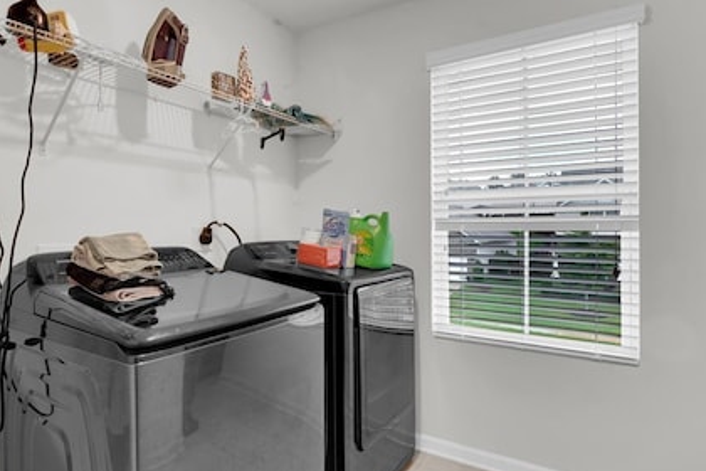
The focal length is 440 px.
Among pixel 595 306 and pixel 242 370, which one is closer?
pixel 242 370

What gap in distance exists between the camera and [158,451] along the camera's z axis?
3.29 feet

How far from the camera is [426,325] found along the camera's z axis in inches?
99.1

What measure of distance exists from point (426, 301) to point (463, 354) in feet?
1.09

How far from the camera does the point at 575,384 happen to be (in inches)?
86.0

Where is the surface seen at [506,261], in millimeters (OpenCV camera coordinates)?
(786, 132, 2345)

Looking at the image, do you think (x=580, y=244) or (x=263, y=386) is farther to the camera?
(x=580, y=244)

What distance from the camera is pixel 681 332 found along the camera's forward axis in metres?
1.99

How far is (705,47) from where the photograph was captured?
1.91 m

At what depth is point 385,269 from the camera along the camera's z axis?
227cm

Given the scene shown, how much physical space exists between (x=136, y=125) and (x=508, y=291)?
6.52 feet

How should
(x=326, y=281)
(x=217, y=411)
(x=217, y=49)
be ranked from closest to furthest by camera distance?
(x=217, y=411)
(x=326, y=281)
(x=217, y=49)

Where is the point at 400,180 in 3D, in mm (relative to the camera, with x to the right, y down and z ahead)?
(270, -326, 2598)

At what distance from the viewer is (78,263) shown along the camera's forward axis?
1246mm

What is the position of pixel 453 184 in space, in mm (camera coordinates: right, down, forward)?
(542, -288, 2464)

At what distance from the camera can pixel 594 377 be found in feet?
7.04

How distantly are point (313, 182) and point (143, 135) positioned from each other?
119cm

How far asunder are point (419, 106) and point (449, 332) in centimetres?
128

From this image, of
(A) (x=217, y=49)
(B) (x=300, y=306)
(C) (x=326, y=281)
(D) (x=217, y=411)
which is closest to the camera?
(D) (x=217, y=411)

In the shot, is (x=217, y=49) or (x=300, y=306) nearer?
(x=300, y=306)

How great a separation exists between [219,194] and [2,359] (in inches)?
49.1

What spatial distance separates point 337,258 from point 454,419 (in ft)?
3.73

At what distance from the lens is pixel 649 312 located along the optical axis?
6.68ft
